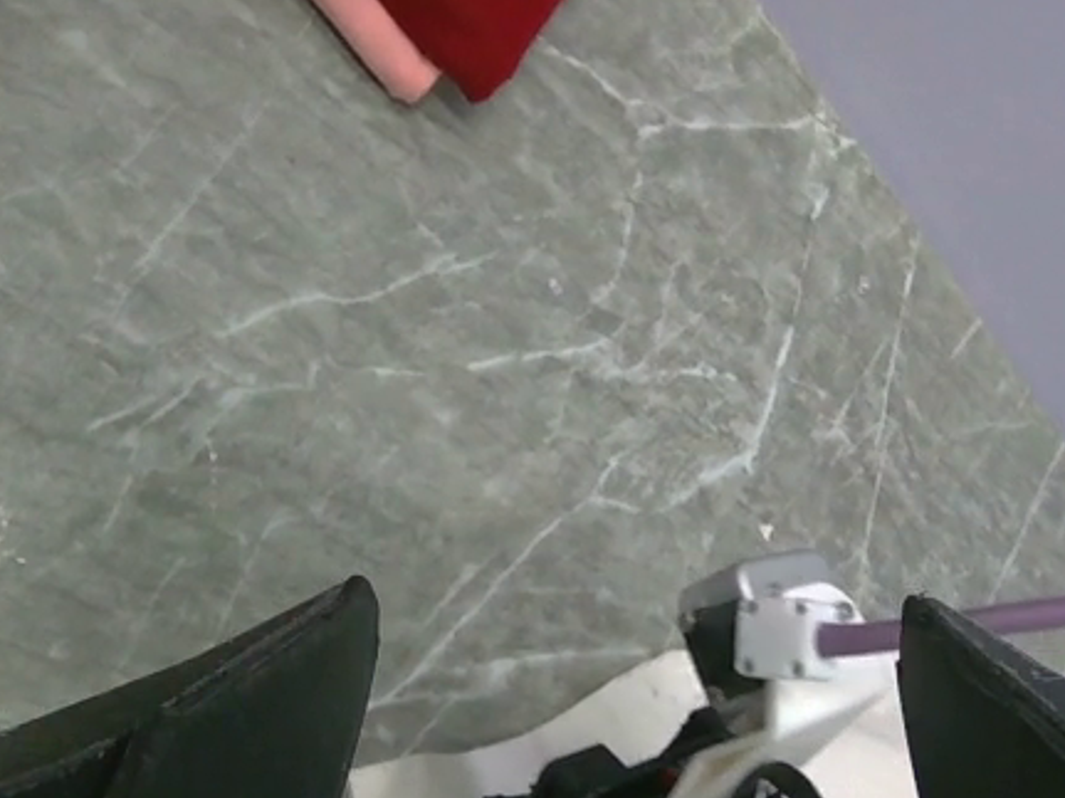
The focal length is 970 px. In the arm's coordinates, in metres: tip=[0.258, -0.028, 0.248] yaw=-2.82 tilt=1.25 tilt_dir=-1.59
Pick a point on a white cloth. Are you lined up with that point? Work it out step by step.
White cloth: pixel (861, 774)
Where the gripper would land if it went straight down: (148, 662)
Error right in the image ≈ 0.373 m
Error up in the image ≈ -0.044 m
Image right, in the arm's axes = (cos(yaw), sin(yaw)) = (cos(-2.82), sin(-2.82)) = (-0.949, -0.316)
Image up, in the arm's axes = (-sin(yaw), cos(yaw)) = (0.316, -0.949)
Move = error right × image right + error up × image up = 0.373 × (-0.949, -0.316) + (-0.044) × (0.316, -0.949) = (-0.368, -0.076) m
Goal = tip + move = (0.258, -0.028) + (-0.368, -0.076) = (-0.110, -0.104) m
Length of the move = √((-0.368)² + (-0.076)²) = 0.376 m
Lined up (within 0.02 m)? 0.376 ≥ 0.02, so no
